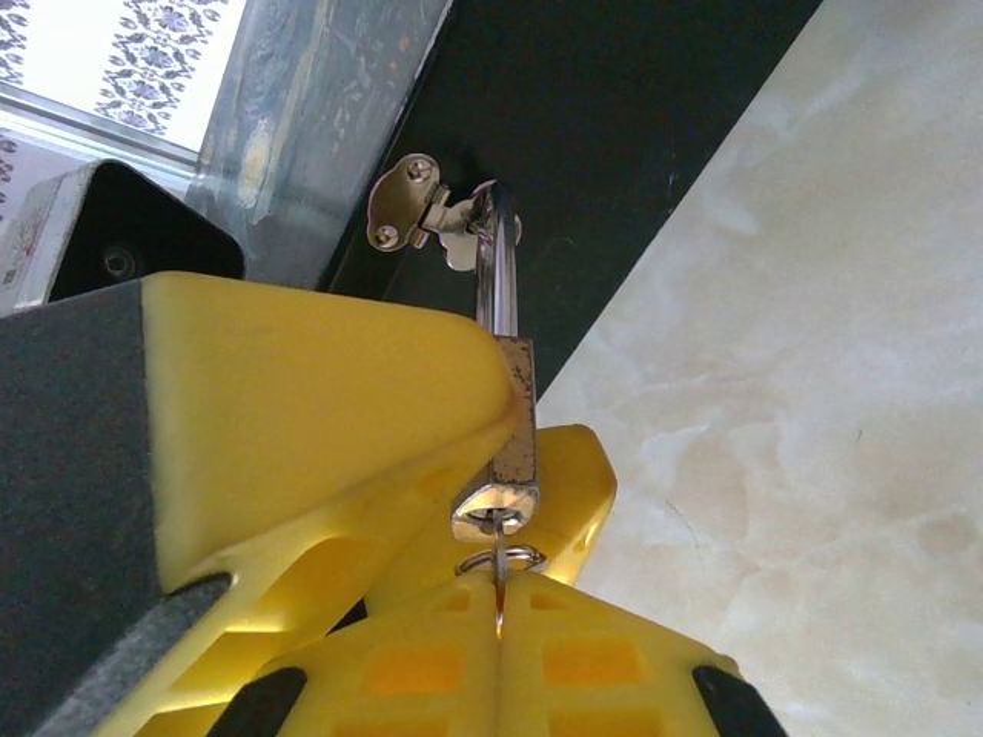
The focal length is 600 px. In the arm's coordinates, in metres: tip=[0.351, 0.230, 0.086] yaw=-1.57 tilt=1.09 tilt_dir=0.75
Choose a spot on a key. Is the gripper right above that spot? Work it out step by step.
Key: at (495, 507)
Spot straight below the gripper: (750, 570)
Offset right in the image ≈ 0.006 m (as if seen from straight overhead; perspective puts the point's pixel left of the landing spot)
Offset up in the image ≈ 0.014 m
Image right, in the arm's axes = (cos(yaw), sin(yaw)) = (cos(-1.57), sin(-1.57)) = (0.001, -1.000)
Image up, in the arm's axes = (-sin(yaw), cos(yaw)) = (1.000, 0.001)
Move = offset right · image right + offset up · image up = 0.006 · (0.001, -1.000) + 0.014 · (1.000, 0.001) = (0.014, -0.006) m
Goal = tip + move = (0.351, 0.230) + (0.014, -0.006) = (0.365, 0.224) m
Distance to move = √(0.014² + (-0.006)²) = 0.015 m
Lined up (within 0.02 m)? 0.015 < 0.02, so yes
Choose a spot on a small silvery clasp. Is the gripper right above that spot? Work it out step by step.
Small silvery clasp: at (407, 200)
Spot straight below the gripper: (750, 570)
Offset right in the image ≈ -0.017 m
Offset up in the image ≈ 0.073 m
Image right, in the arm's axes = (cos(yaw), sin(yaw)) = (cos(-1.57), sin(-1.57)) = (0.001, -1.000)
Image up, in the arm's axes = (-sin(yaw), cos(yaw)) = (1.000, 0.001)
Move = offset right · image right + offset up · image up = -0.017 · (0.001, -1.000) + 0.073 · (1.000, 0.001) = (0.073, 0.017) m
Goal = tip + move = (0.351, 0.230) + (0.073, 0.017) = (0.424, 0.247) m
Distance to move = √(0.073² + 0.017²) = 0.075 m
Lined up (within 0.02 m)? 0.075 ≥ 0.02, so no
